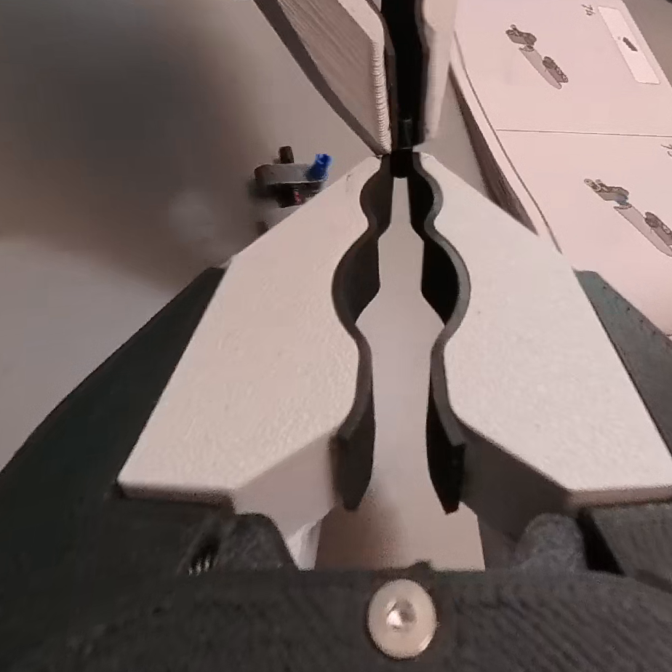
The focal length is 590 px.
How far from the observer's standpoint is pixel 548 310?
0.277 ft

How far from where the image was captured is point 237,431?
0.075 meters

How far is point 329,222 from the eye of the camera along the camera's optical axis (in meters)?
0.104

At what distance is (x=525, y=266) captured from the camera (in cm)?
9.2

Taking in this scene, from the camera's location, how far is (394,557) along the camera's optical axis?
0.166 metres

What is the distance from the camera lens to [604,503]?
0.066 metres

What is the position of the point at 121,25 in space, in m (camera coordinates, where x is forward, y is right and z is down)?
(0.201, -0.076, -0.112)

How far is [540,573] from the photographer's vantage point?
0.056 metres

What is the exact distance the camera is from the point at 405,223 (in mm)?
200

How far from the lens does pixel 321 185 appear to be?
7.78 inches
